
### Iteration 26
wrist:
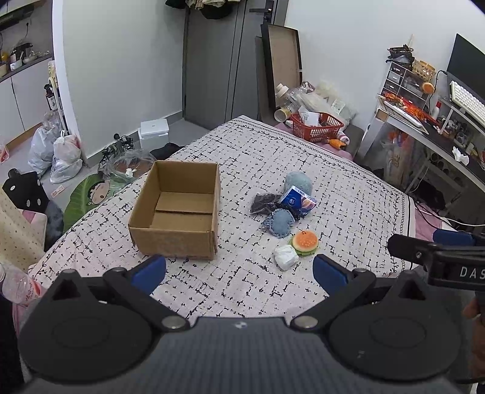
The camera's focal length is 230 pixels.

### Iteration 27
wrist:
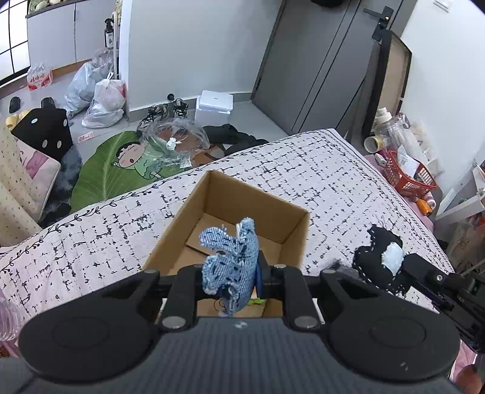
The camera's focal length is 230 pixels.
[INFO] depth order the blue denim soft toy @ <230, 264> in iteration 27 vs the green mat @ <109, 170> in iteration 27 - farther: the green mat
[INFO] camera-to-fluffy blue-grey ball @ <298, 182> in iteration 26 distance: 530mm
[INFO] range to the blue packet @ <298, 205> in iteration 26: 511mm
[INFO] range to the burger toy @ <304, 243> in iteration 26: 446mm
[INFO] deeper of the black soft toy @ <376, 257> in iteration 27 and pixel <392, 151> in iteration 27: pixel <392, 151> in iteration 27
